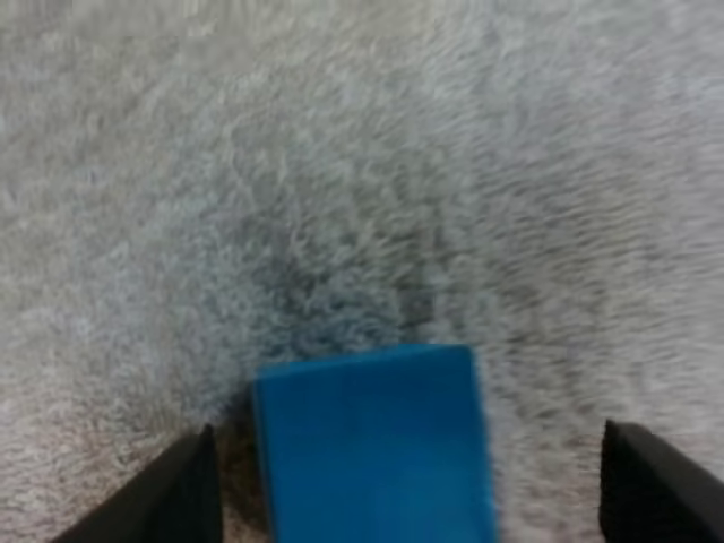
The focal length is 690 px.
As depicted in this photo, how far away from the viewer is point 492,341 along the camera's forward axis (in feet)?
0.523

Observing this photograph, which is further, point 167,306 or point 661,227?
point 661,227

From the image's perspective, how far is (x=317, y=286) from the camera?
151mm

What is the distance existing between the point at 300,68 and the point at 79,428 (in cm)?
8.8

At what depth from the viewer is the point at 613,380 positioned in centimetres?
16.6

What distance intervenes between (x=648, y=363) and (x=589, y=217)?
1.51 inches

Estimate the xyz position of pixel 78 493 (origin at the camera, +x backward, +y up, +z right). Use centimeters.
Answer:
(-13.9, -4.2, -5.8)

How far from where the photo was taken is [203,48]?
0.146 metres

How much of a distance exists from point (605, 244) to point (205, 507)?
0.369 feet

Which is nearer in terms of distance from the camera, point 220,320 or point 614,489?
point 614,489

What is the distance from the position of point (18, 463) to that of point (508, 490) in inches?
4.11

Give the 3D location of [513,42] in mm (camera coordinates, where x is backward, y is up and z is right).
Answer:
(-162, 56, 33)

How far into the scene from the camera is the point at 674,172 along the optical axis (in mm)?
171

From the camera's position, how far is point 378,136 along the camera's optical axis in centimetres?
15.4

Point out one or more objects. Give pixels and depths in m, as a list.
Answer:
- blue cube (373, 440): 0.109 m

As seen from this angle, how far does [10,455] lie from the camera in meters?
0.136

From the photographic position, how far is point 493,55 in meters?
0.161
